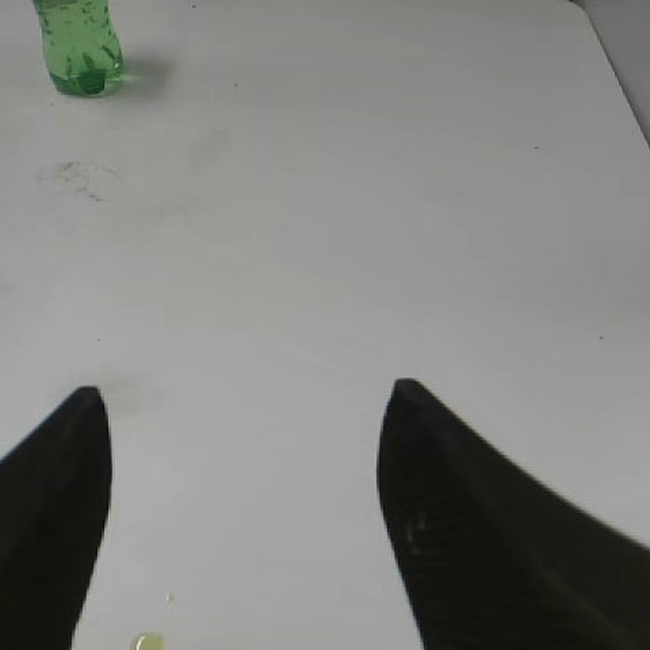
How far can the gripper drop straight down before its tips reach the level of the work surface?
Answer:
21.6 cm
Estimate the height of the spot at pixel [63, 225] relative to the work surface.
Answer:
0.0 cm
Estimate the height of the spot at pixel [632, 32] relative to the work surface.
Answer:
3.3 cm
